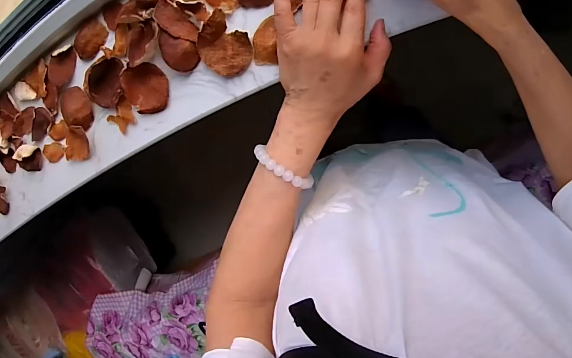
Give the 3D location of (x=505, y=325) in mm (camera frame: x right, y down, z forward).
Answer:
(113, 83, 159)

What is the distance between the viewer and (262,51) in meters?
0.323

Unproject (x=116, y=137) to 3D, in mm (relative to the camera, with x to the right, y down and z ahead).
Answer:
(-187, -41, 363)

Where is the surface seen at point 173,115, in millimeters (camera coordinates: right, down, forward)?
(-116, -61, 353)

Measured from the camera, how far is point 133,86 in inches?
13.35

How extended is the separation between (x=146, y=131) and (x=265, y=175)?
0.454 feet

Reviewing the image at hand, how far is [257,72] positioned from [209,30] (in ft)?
0.204

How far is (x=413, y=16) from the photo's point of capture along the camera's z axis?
313mm

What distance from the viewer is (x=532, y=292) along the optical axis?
173 millimetres

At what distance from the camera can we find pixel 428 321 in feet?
0.607

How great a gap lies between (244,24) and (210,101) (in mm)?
80

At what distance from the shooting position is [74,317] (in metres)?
0.952

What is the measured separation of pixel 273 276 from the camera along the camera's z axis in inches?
13.01

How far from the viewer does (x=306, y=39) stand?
0.927ft

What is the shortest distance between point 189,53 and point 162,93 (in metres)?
0.050

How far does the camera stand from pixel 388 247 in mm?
261
